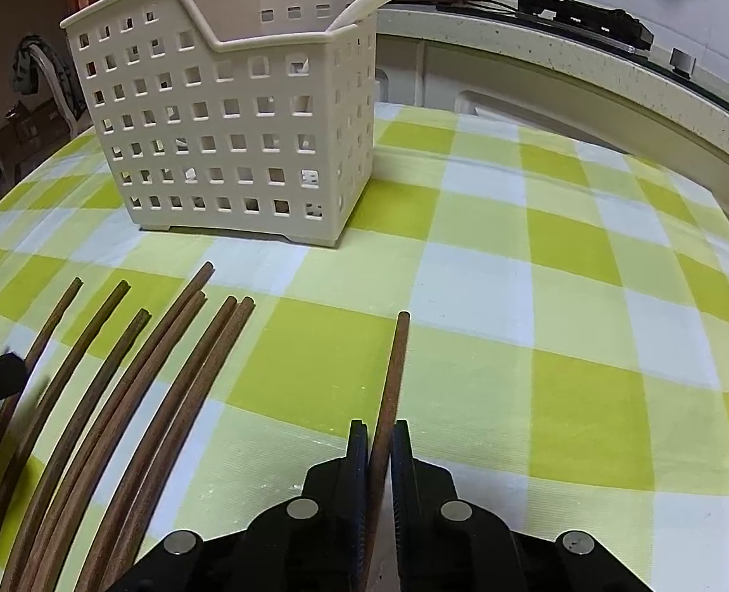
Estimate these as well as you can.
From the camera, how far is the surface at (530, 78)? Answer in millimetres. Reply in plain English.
The distance between the lens and the surface at (530, 78) is 384 millimetres.

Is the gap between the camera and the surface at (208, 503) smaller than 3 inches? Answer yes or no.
no

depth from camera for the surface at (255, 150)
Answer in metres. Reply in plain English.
Along the camera's viewing axis, the surface at (255, 150) is 0.165 metres out.

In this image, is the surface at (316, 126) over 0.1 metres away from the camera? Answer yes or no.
yes

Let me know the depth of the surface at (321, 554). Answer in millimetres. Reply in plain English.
The distance between the lens and the surface at (321, 554) is 64 millimetres.

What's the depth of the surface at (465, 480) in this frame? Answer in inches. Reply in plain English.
The camera sees the surface at (465, 480) at a depth of 4.6 inches.

